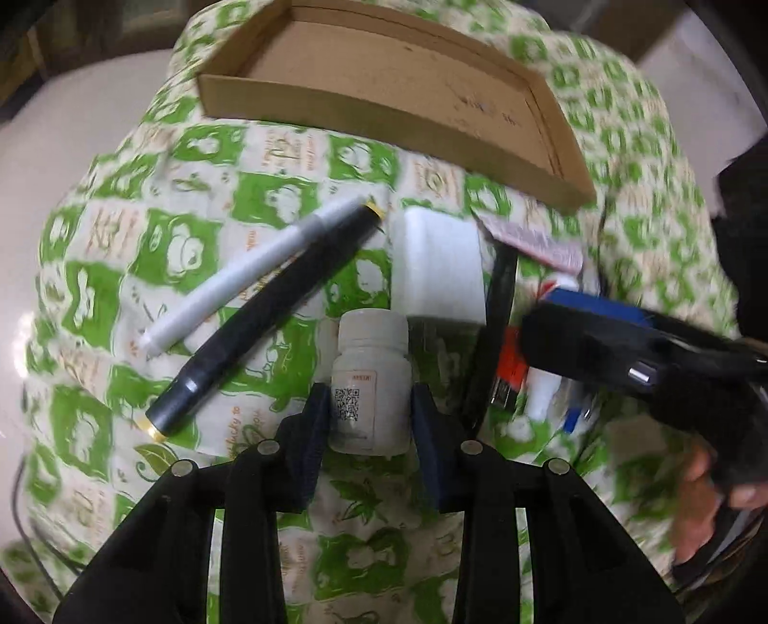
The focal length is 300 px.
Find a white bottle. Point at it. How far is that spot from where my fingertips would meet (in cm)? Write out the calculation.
Where the fingertips would meet: pixel (368, 392), depth ≈ 13.1 cm
White bottle: pixel (372, 378), depth ≈ 10.6 cm
Forward = object depth - fingertip depth = 10.6 - 13.1 = -2.5 cm
Right of the fingertips ≈ 0.1 cm
Down from the fingertips ≈ -1.2 cm
Total distance = √(forward² + right² + down²) = √((-2.5)² + 0.1² + (-1.2)²) = 2.8 cm
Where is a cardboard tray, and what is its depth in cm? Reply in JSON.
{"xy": [345, 66], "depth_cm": 18.0}
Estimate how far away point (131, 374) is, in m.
0.091
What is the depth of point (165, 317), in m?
0.100
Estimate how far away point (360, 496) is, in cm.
11.1
